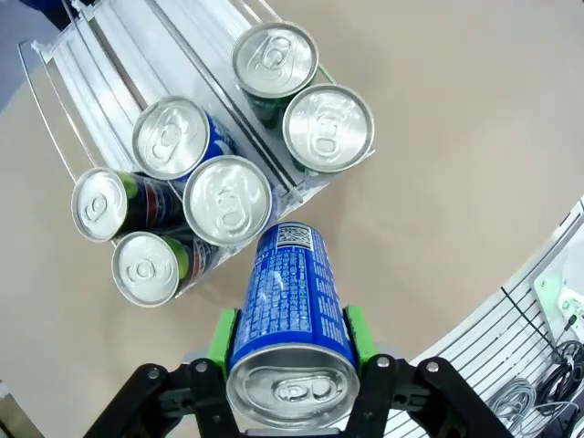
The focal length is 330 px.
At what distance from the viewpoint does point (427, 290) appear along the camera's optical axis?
332 millimetres

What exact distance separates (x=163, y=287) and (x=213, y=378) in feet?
0.429

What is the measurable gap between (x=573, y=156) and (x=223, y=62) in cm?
45.8

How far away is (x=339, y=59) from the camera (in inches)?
12.36

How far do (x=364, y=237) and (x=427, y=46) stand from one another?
8.94 inches

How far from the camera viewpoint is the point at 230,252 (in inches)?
12.98

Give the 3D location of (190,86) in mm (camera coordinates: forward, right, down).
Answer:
(314, -109, -142)

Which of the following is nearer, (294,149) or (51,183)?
(294,149)

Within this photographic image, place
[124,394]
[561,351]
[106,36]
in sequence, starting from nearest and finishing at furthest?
[124,394] < [106,36] < [561,351]

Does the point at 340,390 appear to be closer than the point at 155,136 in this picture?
Yes

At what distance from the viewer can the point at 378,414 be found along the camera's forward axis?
79mm

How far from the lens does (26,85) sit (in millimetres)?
319

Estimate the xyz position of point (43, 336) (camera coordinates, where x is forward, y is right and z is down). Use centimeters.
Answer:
(34.2, -35.1, 16.1)

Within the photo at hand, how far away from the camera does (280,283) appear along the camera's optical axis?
0.461ft

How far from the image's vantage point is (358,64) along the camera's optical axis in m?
0.314

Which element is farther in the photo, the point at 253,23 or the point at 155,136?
the point at 253,23

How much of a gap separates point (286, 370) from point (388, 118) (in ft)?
0.937

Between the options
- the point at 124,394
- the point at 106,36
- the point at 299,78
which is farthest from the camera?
the point at 106,36

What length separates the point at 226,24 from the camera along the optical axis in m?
0.309

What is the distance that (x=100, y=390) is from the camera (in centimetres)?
34.6

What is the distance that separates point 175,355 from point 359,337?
293mm

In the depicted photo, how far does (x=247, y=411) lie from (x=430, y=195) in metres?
0.289

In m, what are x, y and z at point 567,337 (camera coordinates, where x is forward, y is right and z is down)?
(0.450, 0.533, 0.227)
